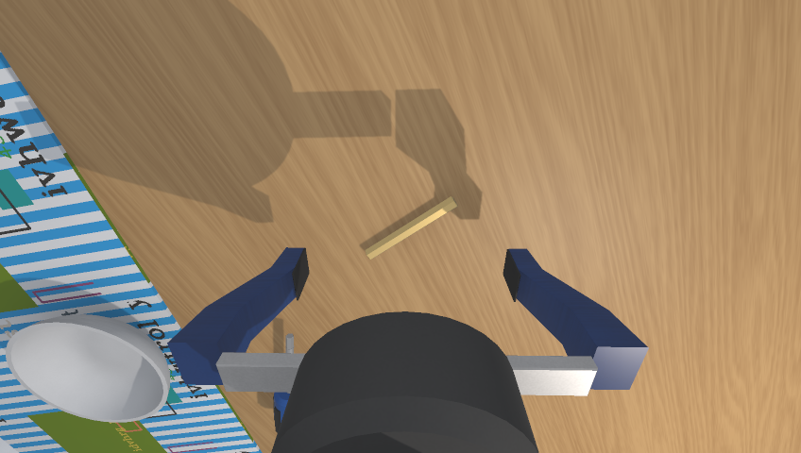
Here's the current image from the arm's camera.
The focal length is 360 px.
To center the point at [431, 152] on the tool axis, the gripper moves 1.3 cm right and 4.9 cm up.
Centering the claw on the bowl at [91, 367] means moving it 22.7 cm left and 10.8 cm down.
The driver bit @ [412, 227] lies at roughly 20.4 cm from the camera.
The approach depth from the fingertips to the bowl is about 1.8 cm.
